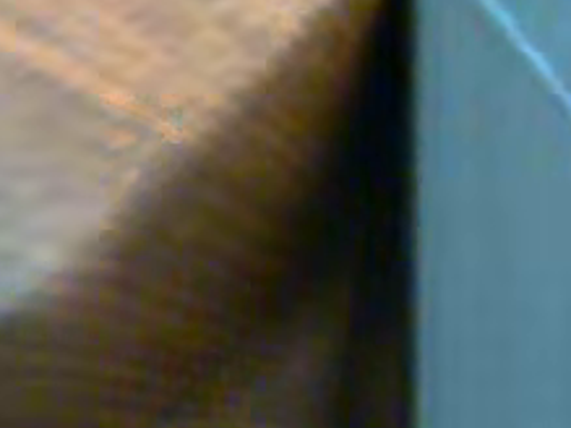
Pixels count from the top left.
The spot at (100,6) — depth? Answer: Around 7.9 cm.
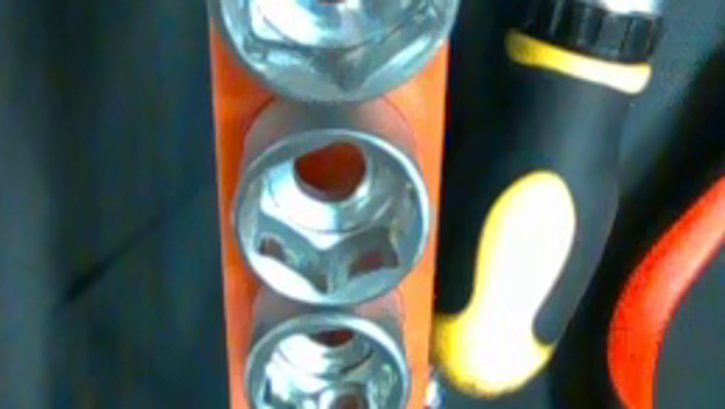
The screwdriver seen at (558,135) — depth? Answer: Around 15.5 cm.
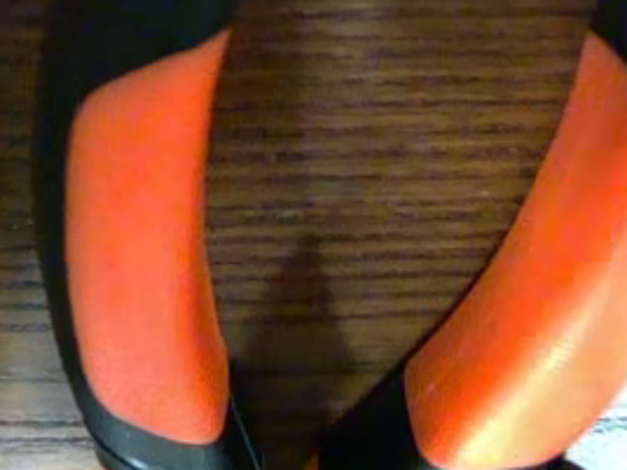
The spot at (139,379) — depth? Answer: Around 6.2 cm.
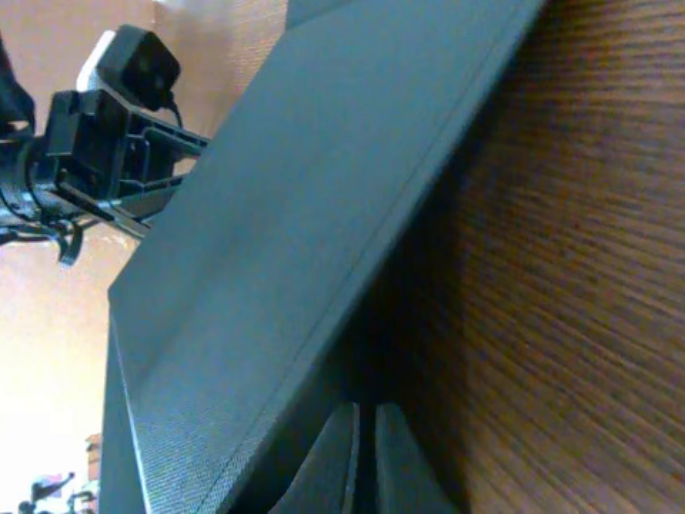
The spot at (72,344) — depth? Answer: Around 93.5 cm.
